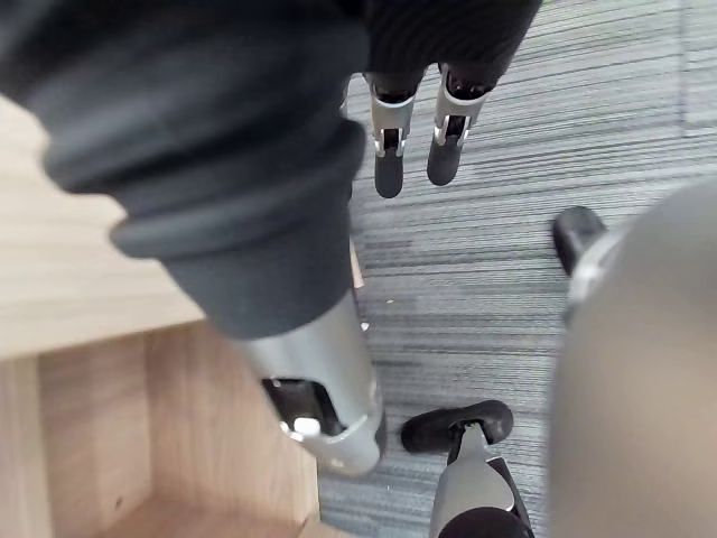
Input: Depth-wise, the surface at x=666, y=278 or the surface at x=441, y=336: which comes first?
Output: the surface at x=666, y=278
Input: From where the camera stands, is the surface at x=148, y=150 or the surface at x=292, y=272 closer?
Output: the surface at x=148, y=150
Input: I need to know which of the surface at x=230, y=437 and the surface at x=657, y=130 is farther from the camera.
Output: the surface at x=230, y=437
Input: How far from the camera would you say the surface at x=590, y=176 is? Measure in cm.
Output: 50.9cm
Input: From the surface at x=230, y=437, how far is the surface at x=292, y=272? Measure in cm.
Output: 66.2cm
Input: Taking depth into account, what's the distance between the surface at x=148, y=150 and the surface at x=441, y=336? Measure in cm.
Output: 58.7cm
